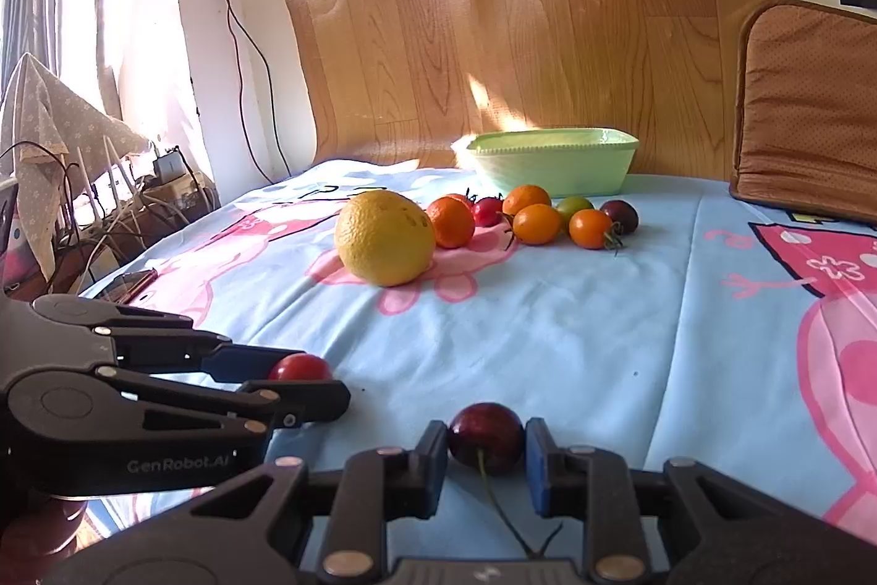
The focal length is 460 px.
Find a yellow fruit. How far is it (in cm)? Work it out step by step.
Pixel: (386, 242)
Edge pixels: (338, 216), (431, 262)
Size in pixels = sqrt((431 - 338)^2 + (262 - 216)^2) = 104 px
True size ≈ 6.6 cm
Depth = focal length * true size / size in pixels = 460 * 6.6 / 104 = 29.2 cm
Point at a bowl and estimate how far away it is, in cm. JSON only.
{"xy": [571, 161], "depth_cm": 40.3}
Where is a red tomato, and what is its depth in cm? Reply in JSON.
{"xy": [300, 365], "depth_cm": 19.6}
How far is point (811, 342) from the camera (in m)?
0.185
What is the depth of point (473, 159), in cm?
42.4
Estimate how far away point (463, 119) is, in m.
0.636
